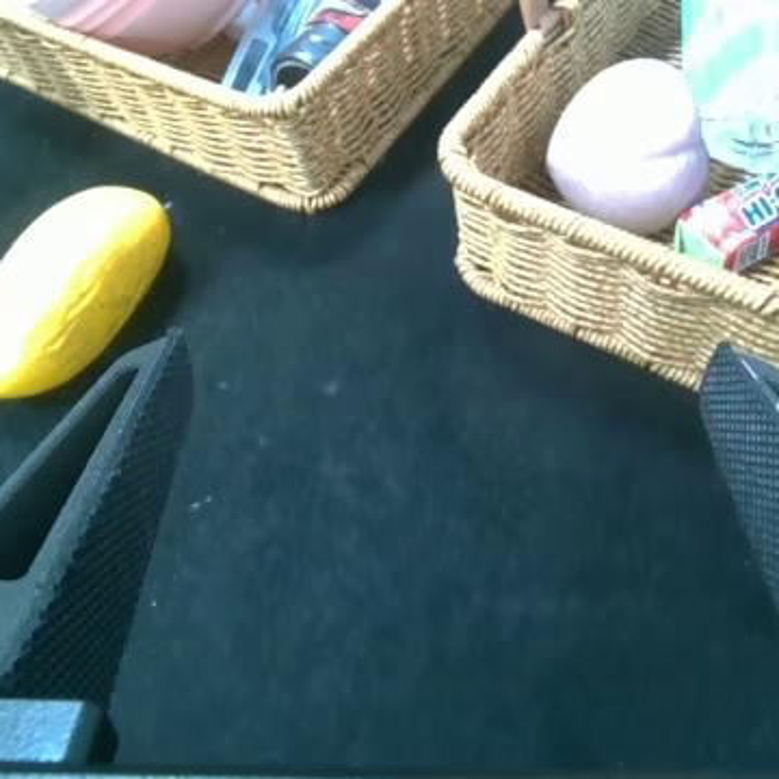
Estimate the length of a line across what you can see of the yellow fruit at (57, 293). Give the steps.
Physical span ~ 5.8 cm
Edges: (7, 256), (115, 335)
Apparent span = sqrt((115 - 7)**2 + (335 - 256)**2) = 134 px
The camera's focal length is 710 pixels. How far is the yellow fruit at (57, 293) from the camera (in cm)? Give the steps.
Distance from the camera = focal length * physical span / apparent span = 710 * 5.8 / 134 = 30.7 cm
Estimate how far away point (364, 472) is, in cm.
28.0
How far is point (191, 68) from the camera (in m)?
0.404
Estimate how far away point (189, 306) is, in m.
0.340
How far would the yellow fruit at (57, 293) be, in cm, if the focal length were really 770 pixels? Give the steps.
Distance from the camera = focal length * physical span / apparent span = 770 * 5.8 / 134 = 33.3 cm
